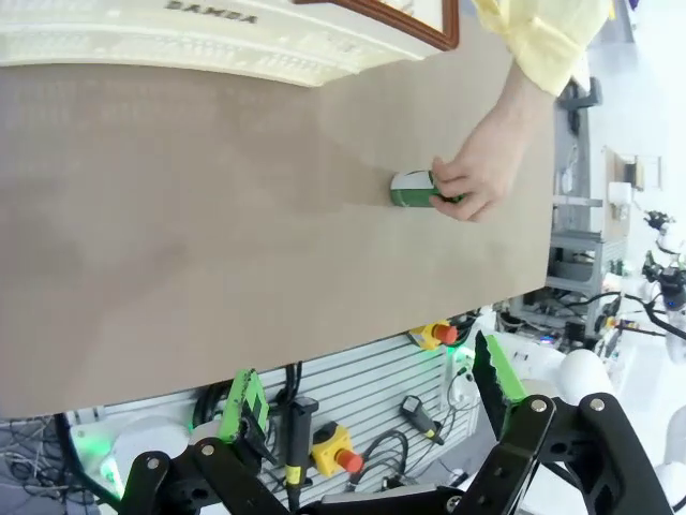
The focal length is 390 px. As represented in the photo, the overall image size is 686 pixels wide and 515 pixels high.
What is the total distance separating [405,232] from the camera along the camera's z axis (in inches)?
23.18

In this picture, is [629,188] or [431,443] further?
[629,188]

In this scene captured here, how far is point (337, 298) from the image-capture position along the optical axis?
0.519 metres

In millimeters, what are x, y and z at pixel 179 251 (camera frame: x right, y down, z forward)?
(-174, -23, 369)

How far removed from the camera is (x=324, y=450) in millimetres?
675

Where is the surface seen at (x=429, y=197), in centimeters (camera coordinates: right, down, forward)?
(10.2, -9.8, 48.3)

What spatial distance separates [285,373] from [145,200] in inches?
16.08

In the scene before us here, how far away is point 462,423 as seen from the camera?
1095 mm

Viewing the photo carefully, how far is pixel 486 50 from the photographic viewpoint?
2.200 ft

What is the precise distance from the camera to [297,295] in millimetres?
475

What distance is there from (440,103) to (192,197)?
0.438 metres

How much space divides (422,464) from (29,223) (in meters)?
1.060

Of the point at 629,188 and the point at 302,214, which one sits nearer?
the point at 302,214

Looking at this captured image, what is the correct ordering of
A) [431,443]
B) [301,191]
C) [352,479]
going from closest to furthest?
[301,191], [352,479], [431,443]

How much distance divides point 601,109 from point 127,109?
5.075 m

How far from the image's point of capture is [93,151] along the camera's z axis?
0.292m

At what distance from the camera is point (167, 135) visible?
1.106 feet

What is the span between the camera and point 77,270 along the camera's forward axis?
30.1 centimetres

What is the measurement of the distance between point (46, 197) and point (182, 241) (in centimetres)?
14.8

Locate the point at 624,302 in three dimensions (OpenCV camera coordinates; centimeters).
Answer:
(241.1, 24.1, 281.2)

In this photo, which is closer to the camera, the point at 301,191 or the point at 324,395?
the point at 301,191

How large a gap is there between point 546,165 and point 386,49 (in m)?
0.798

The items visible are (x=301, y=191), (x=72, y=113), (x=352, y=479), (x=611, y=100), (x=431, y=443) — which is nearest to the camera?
(x=72, y=113)
